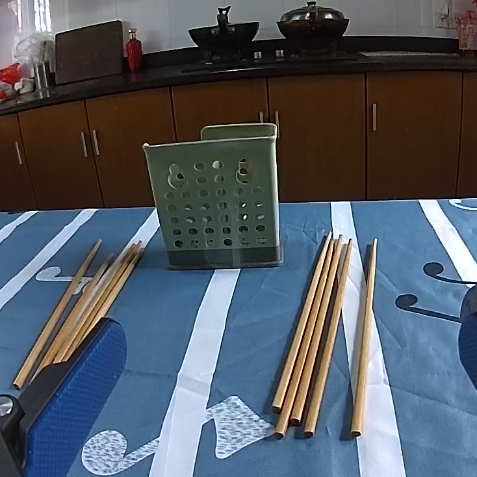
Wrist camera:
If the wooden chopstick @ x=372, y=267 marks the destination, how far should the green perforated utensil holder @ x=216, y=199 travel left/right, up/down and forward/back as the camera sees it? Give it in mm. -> Right 160 millimeters, then down 71 millimeters, then forward 9 millimeters
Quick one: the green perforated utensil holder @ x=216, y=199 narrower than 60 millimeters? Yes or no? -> No
